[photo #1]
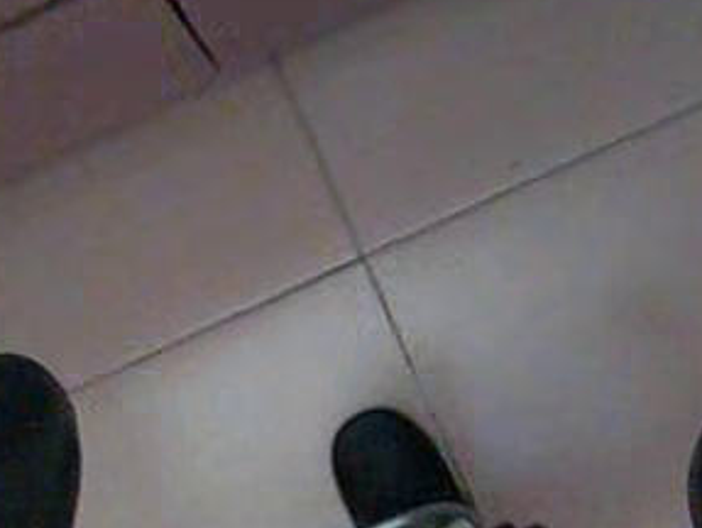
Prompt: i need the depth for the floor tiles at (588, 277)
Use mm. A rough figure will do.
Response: 636

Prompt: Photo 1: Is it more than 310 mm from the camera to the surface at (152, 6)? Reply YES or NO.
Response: YES

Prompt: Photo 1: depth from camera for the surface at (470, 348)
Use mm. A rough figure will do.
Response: 638

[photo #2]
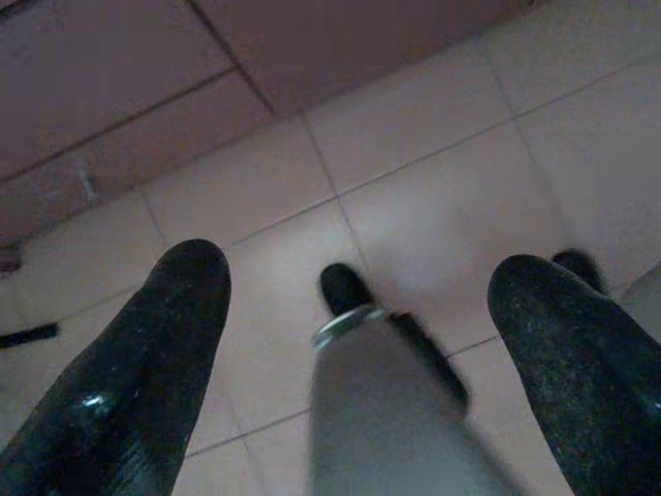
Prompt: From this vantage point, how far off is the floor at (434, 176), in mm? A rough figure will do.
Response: 635

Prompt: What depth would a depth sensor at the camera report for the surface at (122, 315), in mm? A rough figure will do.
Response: 68

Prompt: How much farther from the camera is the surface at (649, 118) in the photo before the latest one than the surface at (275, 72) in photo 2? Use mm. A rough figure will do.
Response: 161

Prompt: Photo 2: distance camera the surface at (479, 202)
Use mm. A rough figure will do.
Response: 631

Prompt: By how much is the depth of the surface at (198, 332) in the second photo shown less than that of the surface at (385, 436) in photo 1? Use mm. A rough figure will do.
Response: 541

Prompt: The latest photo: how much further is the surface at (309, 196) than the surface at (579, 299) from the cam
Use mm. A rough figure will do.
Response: 576

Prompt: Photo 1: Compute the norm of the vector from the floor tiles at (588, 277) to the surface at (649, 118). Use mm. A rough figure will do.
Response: 105

